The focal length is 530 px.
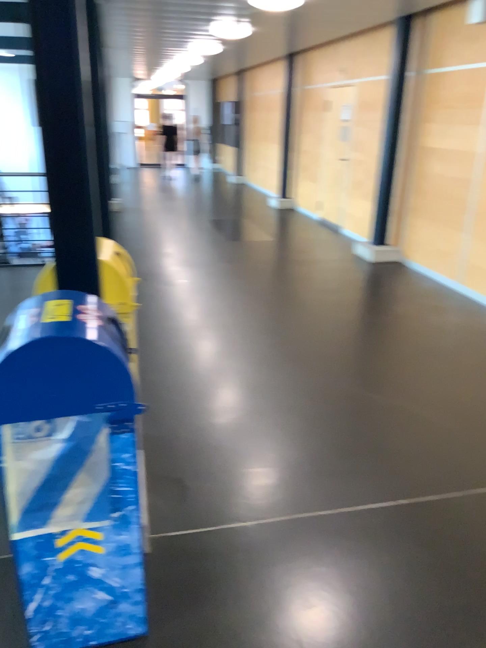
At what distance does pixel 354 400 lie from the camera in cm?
325

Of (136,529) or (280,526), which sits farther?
(280,526)

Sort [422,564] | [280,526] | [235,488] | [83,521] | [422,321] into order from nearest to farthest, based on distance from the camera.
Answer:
[83,521]
[422,564]
[280,526]
[235,488]
[422,321]

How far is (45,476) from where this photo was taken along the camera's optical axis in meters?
1.44

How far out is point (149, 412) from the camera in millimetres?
3002

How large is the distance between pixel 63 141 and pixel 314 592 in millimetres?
1773

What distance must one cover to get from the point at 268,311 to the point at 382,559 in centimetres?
276

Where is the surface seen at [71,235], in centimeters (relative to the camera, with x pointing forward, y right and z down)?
(184, -59, -28)

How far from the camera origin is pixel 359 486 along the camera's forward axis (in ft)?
8.14

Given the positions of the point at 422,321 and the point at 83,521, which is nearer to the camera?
the point at 83,521

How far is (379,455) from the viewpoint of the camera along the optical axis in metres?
2.71

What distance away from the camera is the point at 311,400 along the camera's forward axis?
3.24m

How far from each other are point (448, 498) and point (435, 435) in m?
0.52

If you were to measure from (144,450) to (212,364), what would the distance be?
1.13 metres

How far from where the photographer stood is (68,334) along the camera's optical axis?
4.43 feet

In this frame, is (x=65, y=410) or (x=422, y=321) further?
(x=422, y=321)

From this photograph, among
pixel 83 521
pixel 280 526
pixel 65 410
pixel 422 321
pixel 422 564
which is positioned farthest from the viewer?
pixel 422 321

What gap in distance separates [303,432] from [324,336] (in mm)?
1372

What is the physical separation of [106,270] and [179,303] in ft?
9.51

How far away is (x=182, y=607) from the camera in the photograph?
183 centimetres

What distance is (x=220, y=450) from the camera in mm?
2713

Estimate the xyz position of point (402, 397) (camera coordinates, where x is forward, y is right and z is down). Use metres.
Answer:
(3.28, 0.98, 0.49)

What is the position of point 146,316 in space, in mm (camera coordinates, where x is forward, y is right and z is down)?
(4422, -787, -4)
